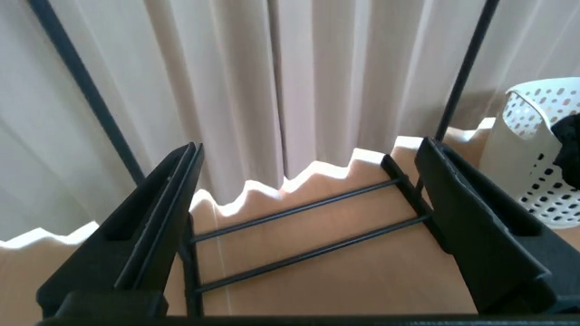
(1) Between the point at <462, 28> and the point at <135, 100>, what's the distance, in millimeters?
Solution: approx. 929 millimeters
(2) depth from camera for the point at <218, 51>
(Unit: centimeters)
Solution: approx. 73.0 centimeters
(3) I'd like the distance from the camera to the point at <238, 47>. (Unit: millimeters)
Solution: approx. 719 millimeters
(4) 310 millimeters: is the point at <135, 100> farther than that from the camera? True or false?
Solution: true
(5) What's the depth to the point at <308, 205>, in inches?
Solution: approx. 39.9 inches
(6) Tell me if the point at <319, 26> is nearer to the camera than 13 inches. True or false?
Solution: false
